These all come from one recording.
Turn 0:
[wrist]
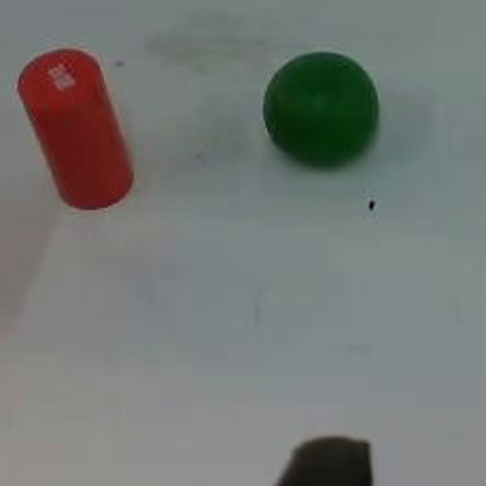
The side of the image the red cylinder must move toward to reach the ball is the right.
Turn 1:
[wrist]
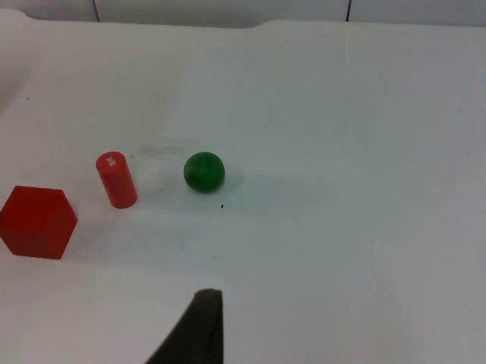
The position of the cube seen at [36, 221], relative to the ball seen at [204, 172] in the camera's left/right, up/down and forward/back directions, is 5.8 inches to the left, 1.9 inches down and 2.4 inches back.
